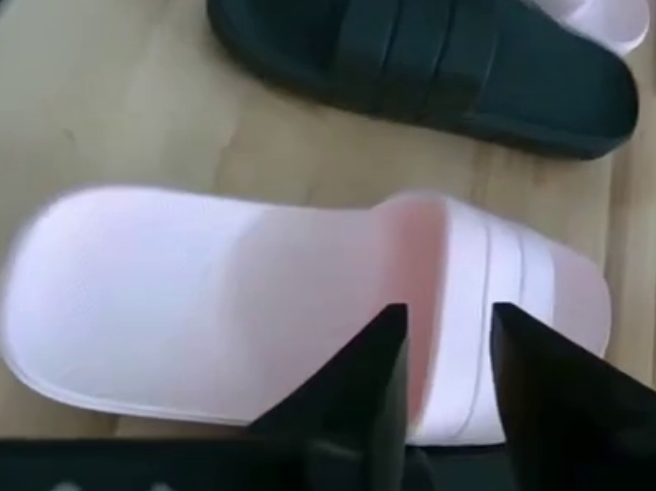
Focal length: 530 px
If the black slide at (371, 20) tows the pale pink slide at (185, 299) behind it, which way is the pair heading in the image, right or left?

right

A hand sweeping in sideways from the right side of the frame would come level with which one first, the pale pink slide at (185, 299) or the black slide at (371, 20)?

the black slide

